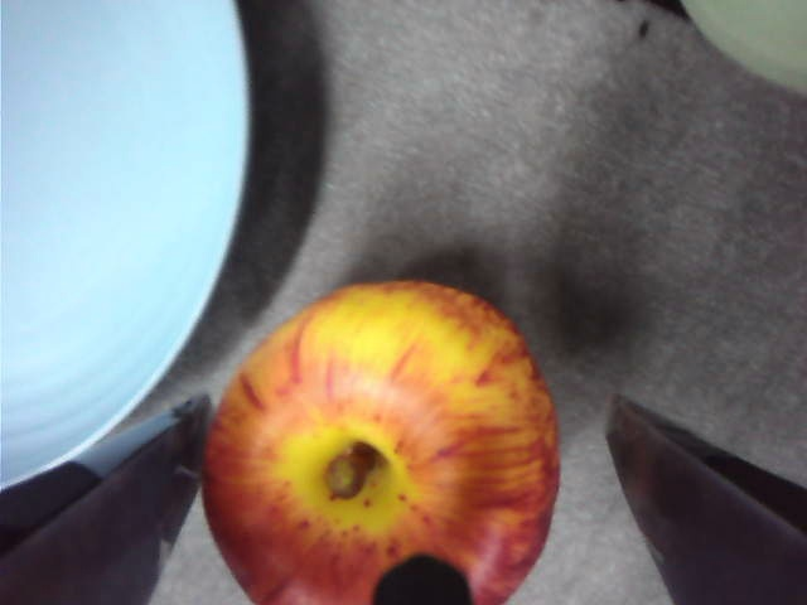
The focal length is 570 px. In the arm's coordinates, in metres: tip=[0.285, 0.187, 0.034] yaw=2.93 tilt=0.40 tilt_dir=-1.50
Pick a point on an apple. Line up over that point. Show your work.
Apple: pixel (385, 441)
Going straight down, the gripper lands at: (413, 410)
Offset right in the image ≈ 0.000 m
Offset up in the image ≈ 0.002 m
Image right, in the arm's axes = (cos(yaw), sin(yaw)) = (cos(2.93), sin(2.93)) = (-0.978, 0.210)
Image up, in the arm's axes = (-sin(yaw), cos(yaw)) = (-0.210, -0.978)
Move = offset right × image right + offset up × image up = 0.000 × (-0.978, 0.210) + 0.002 × (-0.210, -0.978) = (0.000, -0.002) m
Goal = tip + move = (0.285, 0.187) + (0.000, -0.002) = (0.285, 0.185) m
Length of the move = √(0.000² + (-0.002)²) = 0.002 m
Lined up already (within 0.02 m)? 0.002 < 0.02, so yes
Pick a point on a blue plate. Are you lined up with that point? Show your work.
Blue plate: pixel (101, 214)
Going straight down, the gripper lands at: (413, 410)
Offset right in the image ≈ -0.094 m
Offset up in the image ≈ 0.050 m
Image right, in the arm's axes = (cos(yaw), sin(yaw)) = (cos(2.93), sin(2.93)) = (-0.978, 0.210)
Image up, in the arm's axes = (-sin(yaw), cos(yaw)) = (-0.210, -0.978)
Move = offset right × image right + offset up × image up = -0.094 × (-0.978, 0.210) + 0.050 × (-0.210, -0.978) = (0.081, -0.069) m
Goal = tip + move = (0.285, 0.187) + (0.081, -0.069) = (0.366, 0.118) m
Length of the move = √(0.081² + (-0.069)²) = 0.106 m
Lined up (within 0.02 m)? 0.106 ≥ 0.02, so no
